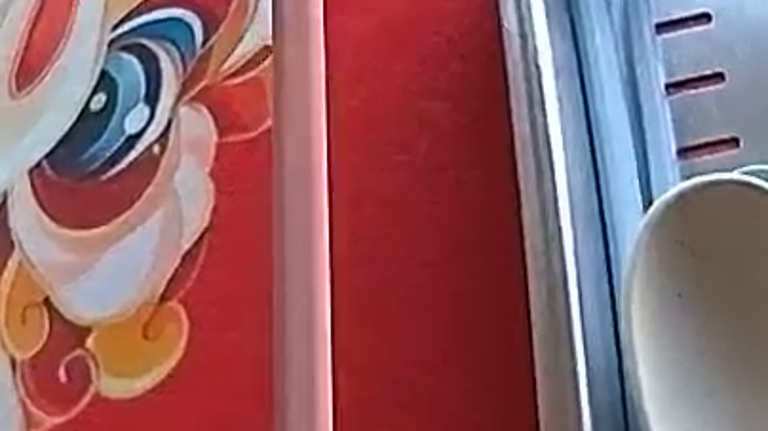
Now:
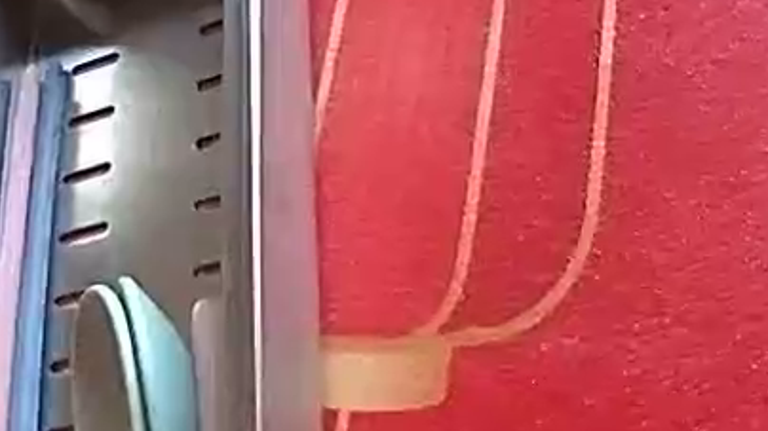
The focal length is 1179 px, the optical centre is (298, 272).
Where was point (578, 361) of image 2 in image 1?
out of view
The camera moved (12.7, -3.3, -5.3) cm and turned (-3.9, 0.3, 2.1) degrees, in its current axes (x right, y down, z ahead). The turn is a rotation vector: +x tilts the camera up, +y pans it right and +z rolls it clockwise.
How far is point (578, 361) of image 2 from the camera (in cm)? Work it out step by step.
Match in image 1: out of view, so can't triangulate
Depth by eye ≈ 20.7 cm
